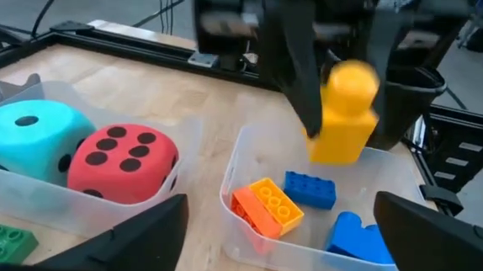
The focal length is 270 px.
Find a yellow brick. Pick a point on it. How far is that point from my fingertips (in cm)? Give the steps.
Where the fingertips would meet: at (279, 202), depth ≈ 11.0 cm
Yellow brick: at (344, 114), depth ≈ 14.9 cm
Forward = object depth - fingertip depth = 14.9 - 11.0 = 3.9 cm
Right of the fingertips ≈ 3.9 cm
Down from the fingertips ≈ -4.1 cm
Total distance = √(forward² + right² + down²) = √(3.9² + 3.9² + (-4.1)²) = 6.9 cm
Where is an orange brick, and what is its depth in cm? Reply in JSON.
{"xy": [268, 206], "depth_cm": 29.0}
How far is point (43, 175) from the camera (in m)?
0.236
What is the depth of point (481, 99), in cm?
292.7
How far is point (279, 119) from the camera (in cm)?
48.9
